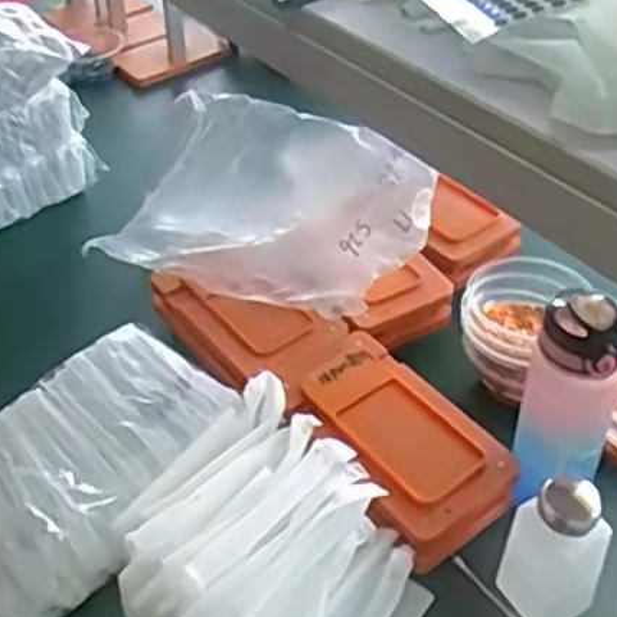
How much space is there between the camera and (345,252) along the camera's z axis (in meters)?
0.78

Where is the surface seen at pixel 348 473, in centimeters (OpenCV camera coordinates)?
(3.0, 12.8, 72.0)

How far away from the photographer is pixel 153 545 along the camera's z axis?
0.66m

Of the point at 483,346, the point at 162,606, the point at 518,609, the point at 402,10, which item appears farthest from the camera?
the point at 483,346

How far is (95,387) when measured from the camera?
2.596 ft

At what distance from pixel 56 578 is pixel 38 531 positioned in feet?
0.13

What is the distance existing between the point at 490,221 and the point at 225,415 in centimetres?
40.1

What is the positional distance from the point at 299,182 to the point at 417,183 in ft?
0.37

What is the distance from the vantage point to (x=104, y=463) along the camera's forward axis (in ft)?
2.45

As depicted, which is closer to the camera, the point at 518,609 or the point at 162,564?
the point at 162,564

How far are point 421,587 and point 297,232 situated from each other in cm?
30.4

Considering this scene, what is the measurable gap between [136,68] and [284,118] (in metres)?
0.70

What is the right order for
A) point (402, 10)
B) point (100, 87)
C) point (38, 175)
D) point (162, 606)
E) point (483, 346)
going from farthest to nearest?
point (100, 87) → point (38, 175) → point (483, 346) → point (162, 606) → point (402, 10)

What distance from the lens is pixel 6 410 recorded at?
79.4 cm

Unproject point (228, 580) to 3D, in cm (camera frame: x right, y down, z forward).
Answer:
(-5.7, 18.9, 64.7)

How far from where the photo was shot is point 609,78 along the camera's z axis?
13.96 inches

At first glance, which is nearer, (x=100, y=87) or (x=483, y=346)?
(x=483, y=346)

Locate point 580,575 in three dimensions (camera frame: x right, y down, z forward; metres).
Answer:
(0.189, 0.185, 0.662)

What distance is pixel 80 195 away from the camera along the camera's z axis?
1.13m

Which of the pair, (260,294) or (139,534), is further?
(260,294)

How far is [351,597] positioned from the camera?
675 millimetres

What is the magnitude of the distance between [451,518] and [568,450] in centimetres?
10.6

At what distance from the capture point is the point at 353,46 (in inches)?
17.75
